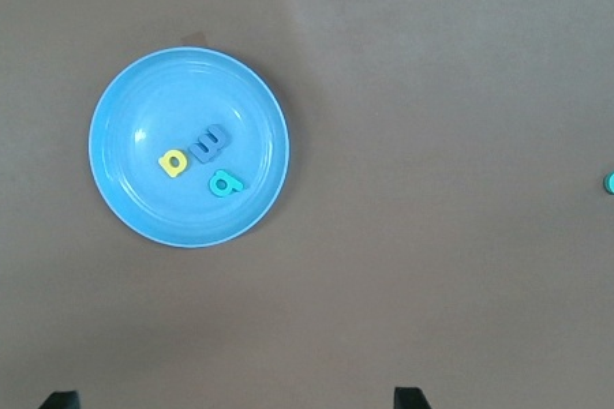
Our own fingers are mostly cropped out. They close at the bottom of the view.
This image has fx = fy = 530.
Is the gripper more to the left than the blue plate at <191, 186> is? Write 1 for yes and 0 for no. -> 0
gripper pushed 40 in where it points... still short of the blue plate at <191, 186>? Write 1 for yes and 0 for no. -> 0
